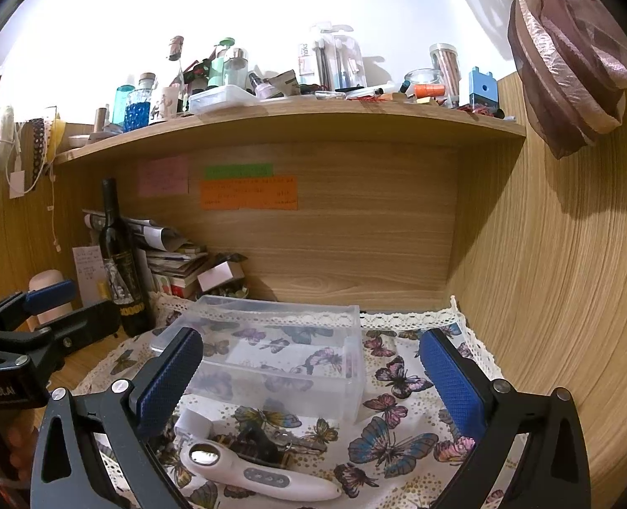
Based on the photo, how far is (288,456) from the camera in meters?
0.197

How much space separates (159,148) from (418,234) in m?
0.509

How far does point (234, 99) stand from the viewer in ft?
0.734

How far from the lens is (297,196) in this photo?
1.577 feet

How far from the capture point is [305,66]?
1.213 feet

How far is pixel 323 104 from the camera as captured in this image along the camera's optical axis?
235 millimetres

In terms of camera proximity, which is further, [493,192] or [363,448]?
[493,192]

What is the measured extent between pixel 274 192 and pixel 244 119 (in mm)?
236

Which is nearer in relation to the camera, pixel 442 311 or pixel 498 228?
pixel 498 228

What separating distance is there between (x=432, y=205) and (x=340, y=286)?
0.250 meters

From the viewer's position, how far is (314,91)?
0.816 feet

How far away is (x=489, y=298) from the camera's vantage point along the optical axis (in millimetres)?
317

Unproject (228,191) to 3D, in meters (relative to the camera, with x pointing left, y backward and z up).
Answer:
(0.170, -0.488, 0.127)

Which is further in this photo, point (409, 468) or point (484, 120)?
point (484, 120)

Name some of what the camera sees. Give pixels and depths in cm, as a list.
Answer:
- keys (263, 442): 20.9 cm
- bin (275, 354): 37.5 cm

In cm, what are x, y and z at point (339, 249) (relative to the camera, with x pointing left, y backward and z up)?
(-5.1, -50.4, 1.1)

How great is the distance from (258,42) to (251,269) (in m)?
0.502

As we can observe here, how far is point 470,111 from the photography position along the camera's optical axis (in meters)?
0.221
